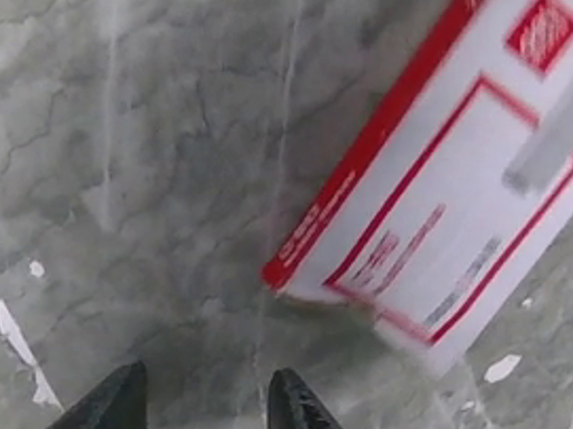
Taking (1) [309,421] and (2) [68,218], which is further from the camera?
(2) [68,218]

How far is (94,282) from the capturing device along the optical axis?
5.49 inches

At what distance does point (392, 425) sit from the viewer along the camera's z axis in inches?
6.70

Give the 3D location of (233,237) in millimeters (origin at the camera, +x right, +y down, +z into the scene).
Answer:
(-9, 4, 144)

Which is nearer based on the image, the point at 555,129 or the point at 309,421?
the point at 309,421

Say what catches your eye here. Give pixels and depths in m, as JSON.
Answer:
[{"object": "short grey staple strip", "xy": [567, 121], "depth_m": 0.140}, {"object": "red-and-white flat box", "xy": [451, 195], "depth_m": 0.139}]

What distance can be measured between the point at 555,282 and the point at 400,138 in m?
0.056

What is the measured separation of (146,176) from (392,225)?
41mm

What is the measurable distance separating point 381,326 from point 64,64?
7.0 cm

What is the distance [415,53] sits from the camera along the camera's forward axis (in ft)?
0.451

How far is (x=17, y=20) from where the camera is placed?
121 mm

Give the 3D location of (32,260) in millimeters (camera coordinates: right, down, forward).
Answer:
(-42, 8, 135)

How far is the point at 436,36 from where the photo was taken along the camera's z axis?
0.441 ft

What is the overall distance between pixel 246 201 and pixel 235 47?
2.6 centimetres

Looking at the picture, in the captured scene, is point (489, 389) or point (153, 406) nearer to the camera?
point (153, 406)

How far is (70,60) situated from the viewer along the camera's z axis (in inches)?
4.93

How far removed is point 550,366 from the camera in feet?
0.579

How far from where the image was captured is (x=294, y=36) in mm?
134
